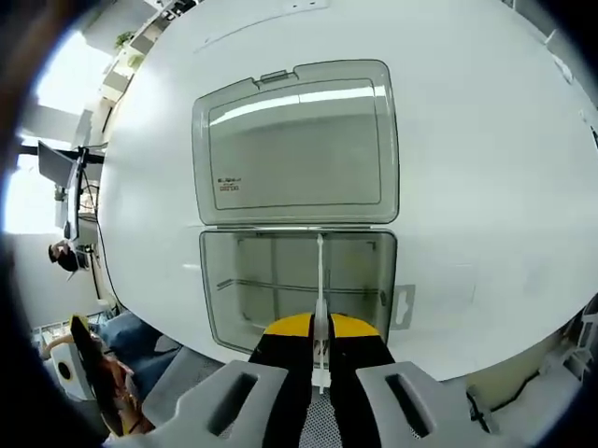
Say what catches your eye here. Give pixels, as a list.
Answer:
- white worktop (486, 168)
- thin white divider (320, 280)
- clear box (297, 285)

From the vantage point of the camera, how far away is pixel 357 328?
9.0 centimetres

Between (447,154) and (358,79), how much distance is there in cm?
11.3

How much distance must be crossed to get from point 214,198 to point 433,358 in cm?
27.7

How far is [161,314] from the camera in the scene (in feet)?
0.783

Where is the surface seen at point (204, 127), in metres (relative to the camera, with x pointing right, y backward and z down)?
(-0.094, -0.136, -0.086)

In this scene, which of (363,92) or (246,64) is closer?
(363,92)

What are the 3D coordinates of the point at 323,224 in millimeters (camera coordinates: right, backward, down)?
(7, -139, -2)

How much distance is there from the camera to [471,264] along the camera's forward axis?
0.475 ft

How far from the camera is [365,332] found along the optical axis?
85 mm

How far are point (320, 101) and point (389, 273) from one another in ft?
0.486

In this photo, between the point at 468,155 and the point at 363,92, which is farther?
the point at 468,155

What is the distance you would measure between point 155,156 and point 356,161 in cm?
32.4

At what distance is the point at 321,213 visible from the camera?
138mm

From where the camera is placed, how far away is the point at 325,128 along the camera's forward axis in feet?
0.400

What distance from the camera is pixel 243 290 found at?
0.641 ft

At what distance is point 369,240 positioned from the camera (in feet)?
0.544

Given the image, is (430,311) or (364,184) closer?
(364,184)
